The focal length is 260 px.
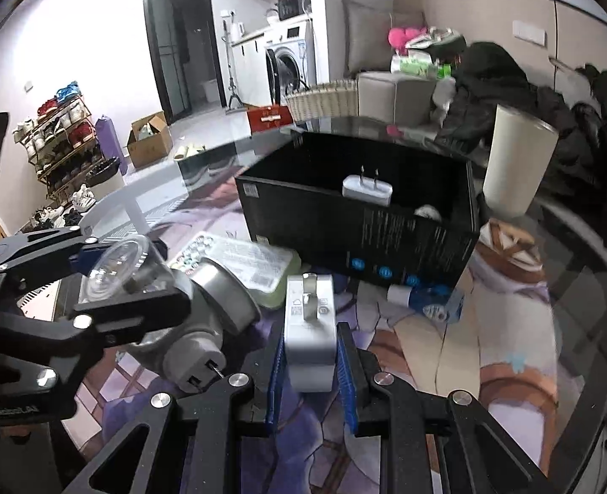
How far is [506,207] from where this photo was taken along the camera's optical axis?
9.80 inches

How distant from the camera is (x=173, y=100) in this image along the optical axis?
8.423 feet

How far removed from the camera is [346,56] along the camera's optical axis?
3.875 feet

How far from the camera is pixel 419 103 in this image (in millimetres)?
750

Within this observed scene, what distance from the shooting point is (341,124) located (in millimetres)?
567

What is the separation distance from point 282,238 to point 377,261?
79mm

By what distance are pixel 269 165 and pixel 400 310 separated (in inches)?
6.43

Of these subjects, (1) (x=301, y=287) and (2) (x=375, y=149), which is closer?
(1) (x=301, y=287)

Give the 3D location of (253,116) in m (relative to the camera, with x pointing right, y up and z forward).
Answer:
(-0.291, 0.770, 1.366)

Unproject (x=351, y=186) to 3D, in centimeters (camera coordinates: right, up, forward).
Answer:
(4.1, 5.2, 21.7)

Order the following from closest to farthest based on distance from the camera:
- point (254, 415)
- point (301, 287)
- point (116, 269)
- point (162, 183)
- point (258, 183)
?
point (254, 415) → point (116, 269) → point (301, 287) → point (258, 183) → point (162, 183)

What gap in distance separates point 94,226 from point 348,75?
145.2 centimetres

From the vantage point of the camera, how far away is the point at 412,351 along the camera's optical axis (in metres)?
0.151

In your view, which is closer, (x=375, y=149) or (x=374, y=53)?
(x=375, y=149)

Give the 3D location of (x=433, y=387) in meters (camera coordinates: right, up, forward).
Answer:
(0.081, -0.086, 0.130)

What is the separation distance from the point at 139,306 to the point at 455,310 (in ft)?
0.582

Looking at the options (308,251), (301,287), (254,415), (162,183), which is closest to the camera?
(254,415)

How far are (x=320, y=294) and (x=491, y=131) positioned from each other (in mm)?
779

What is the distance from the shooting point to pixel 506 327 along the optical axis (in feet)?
0.494

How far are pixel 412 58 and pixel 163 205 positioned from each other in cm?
98.2

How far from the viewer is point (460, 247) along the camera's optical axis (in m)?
0.136

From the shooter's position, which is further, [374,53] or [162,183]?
[374,53]

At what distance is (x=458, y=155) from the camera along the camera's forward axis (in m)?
0.403
